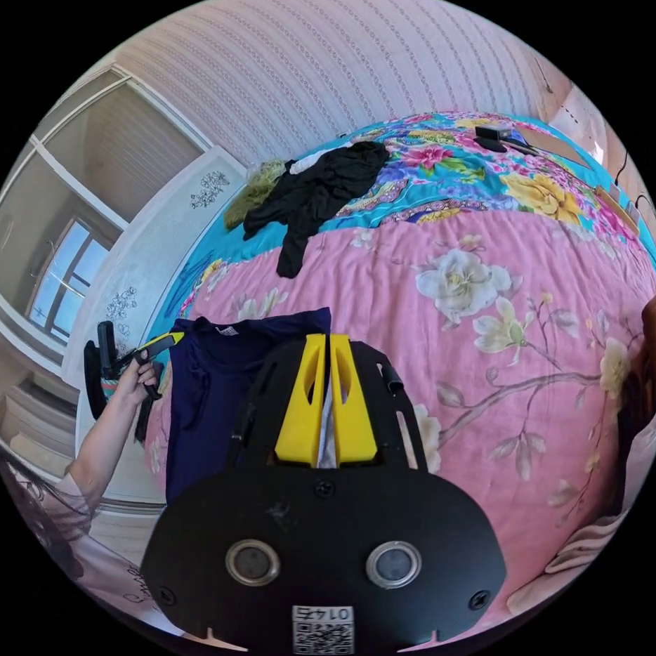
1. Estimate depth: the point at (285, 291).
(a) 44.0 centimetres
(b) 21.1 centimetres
(a)
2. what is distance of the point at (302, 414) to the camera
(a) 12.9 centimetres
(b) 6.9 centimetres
(b)
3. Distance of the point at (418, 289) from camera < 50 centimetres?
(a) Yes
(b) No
(a)
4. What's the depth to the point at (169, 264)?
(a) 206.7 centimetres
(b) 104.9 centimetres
(b)
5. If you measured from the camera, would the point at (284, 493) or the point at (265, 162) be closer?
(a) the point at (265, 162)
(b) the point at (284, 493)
(b)
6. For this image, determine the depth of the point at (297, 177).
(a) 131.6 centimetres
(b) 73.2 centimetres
(b)
